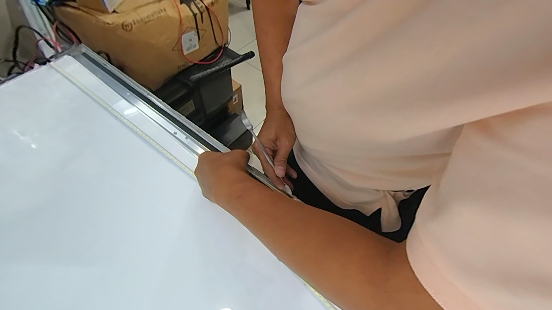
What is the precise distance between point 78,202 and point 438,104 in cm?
150.3

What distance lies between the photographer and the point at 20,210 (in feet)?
3.114

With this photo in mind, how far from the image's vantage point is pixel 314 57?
24.0 cm

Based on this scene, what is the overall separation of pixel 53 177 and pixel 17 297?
626 millimetres

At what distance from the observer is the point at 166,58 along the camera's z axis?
732mm

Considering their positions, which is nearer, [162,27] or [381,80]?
[381,80]

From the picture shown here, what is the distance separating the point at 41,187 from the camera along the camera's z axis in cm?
96.3

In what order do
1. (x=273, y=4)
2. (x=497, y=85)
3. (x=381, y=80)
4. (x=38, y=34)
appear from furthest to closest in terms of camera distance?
(x=38, y=34) → (x=273, y=4) → (x=381, y=80) → (x=497, y=85)

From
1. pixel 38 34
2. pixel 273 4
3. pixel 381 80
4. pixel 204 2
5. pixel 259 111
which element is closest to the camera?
pixel 381 80

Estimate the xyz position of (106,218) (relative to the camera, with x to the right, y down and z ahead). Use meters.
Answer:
(-0.979, 0.369, 1.341)

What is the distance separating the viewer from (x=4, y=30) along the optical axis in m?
0.625

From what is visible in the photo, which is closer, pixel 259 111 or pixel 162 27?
pixel 162 27

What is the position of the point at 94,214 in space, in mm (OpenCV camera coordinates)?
(-986, 321, 1262)

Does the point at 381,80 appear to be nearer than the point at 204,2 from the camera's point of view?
Yes

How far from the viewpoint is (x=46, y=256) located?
3.732 ft

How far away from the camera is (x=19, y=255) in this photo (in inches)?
40.45

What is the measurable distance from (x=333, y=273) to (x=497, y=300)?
92 millimetres

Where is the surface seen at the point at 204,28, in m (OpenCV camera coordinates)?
(-0.243, -0.430, 0.792)

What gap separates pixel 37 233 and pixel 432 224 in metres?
1.535

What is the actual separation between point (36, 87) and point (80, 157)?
466 mm

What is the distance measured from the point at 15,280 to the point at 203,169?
4.573 ft

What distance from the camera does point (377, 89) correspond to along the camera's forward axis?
0.170 m

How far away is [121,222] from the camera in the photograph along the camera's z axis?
1424mm
